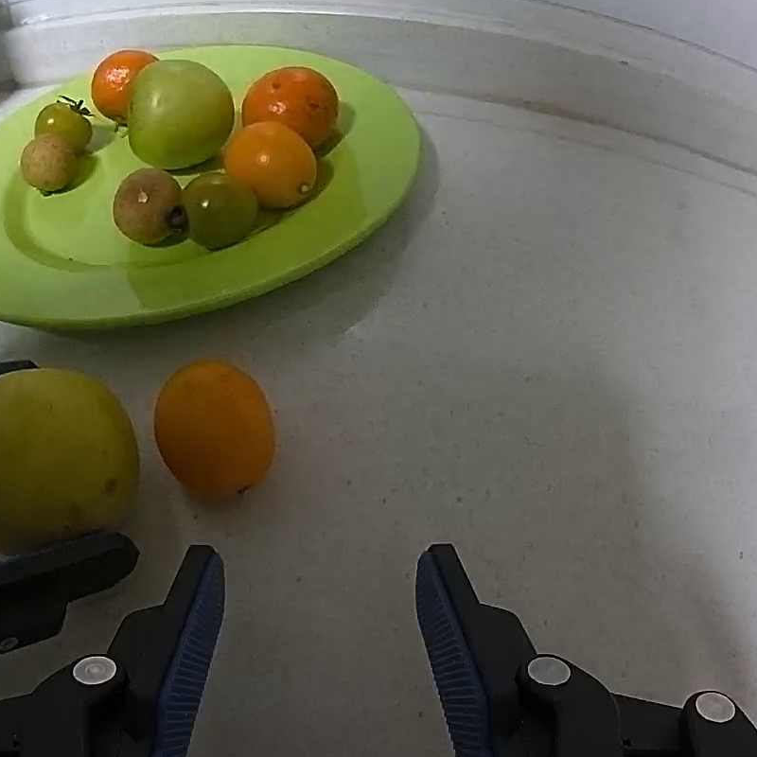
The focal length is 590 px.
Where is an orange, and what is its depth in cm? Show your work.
Pixel: (214, 424)
Endpoints: (183, 367), (245, 490)
Size in pixels = sqrt((245 - 183)**2 + (490 - 367)**2) = 138 px
Actual size ~ 3.6 cm
Depth = focal length * actual size / size in pixels = 590 * 3.6 / 138 = 15.4 cm
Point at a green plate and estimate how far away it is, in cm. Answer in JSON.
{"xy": [25, 257], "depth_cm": 20.5}
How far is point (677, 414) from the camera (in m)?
0.173
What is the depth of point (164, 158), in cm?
22.5
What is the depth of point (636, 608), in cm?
13.8
